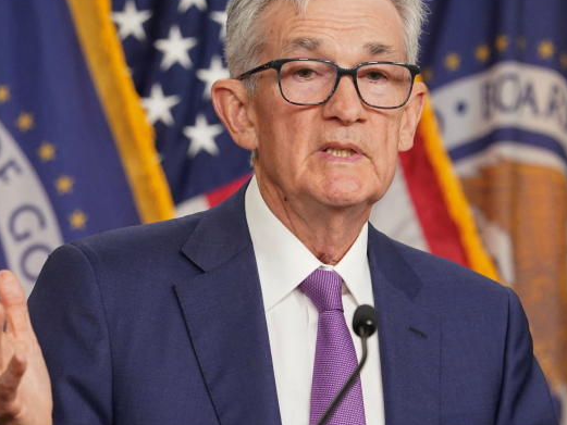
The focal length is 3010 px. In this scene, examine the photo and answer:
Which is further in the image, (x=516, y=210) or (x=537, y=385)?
(x=516, y=210)

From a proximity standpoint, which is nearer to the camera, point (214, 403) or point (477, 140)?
point (214, 403)

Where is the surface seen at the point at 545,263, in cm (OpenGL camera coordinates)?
(70, -14, -798)

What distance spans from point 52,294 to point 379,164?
590mm

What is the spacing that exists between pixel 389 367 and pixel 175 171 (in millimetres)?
3207

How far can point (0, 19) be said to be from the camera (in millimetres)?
7683

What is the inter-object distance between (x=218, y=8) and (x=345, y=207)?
3111 mm

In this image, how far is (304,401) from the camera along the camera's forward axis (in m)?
4.65

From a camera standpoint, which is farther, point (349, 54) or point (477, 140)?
point (477, 140)

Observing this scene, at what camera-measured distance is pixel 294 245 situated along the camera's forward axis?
497 centimetres

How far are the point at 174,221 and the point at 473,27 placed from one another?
3231mm

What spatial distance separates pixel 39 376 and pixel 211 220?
1.47 metres

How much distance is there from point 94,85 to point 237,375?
3.24 m

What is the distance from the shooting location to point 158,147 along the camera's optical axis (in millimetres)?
7943

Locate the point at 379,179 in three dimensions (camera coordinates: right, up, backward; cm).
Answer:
(16, 5, -491)

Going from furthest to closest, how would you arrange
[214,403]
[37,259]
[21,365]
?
[37,259]
[214,403]
[21,365]

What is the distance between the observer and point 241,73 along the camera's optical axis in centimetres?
516

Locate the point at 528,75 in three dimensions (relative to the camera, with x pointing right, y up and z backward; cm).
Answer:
(66, 37, -814)

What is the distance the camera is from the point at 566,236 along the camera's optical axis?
8.11 meters

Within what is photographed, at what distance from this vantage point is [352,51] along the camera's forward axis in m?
4.91

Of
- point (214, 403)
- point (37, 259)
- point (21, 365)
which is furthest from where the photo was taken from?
point (37, 259)

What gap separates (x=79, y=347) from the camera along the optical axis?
456cm

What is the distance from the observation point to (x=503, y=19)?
8.17m
